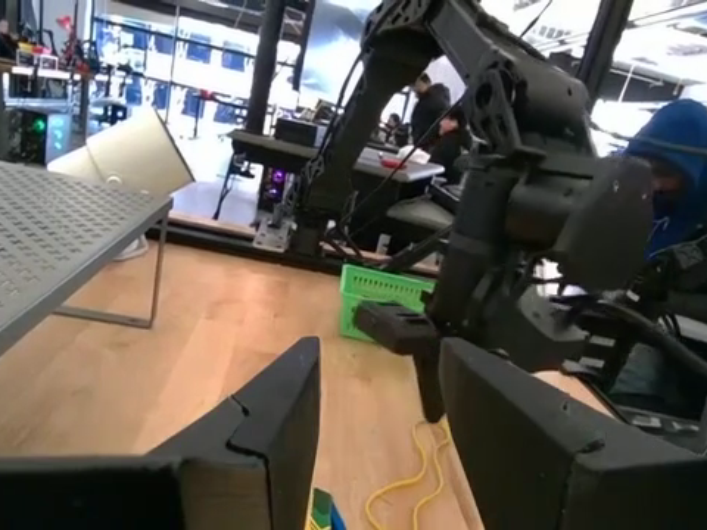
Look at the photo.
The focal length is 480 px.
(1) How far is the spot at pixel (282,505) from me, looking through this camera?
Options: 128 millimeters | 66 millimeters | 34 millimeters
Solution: 66 millimeters
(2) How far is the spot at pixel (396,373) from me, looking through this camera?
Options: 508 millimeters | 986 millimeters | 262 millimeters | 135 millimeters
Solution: 508 millimeters
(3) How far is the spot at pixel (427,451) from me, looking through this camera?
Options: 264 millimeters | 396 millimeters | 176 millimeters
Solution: 396 millimeters
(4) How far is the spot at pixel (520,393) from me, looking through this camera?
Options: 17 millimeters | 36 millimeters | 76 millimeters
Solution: 76 millimeters
